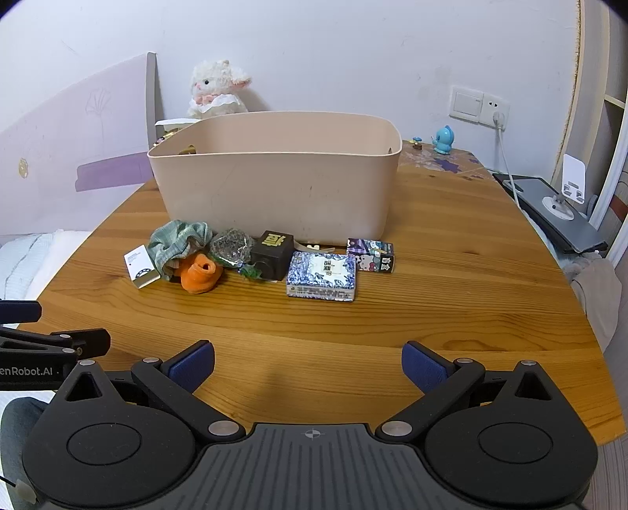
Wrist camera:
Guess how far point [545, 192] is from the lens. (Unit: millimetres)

573 mm.

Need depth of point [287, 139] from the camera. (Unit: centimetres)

42.9 cm.

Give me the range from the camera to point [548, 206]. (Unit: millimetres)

520 mm.

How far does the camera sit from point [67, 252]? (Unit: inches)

30.1 in.

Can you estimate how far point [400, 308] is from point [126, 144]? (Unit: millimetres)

825 mm.

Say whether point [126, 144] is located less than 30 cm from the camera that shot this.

No.

